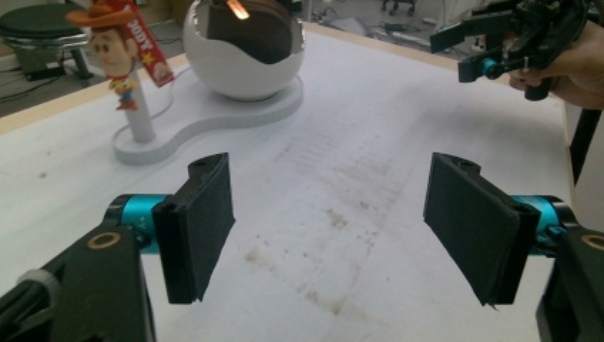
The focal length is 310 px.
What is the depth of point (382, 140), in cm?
34.7
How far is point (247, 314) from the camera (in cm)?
19.2
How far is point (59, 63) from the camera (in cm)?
163.7
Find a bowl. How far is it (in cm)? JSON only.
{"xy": [244, 67], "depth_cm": 31.1}
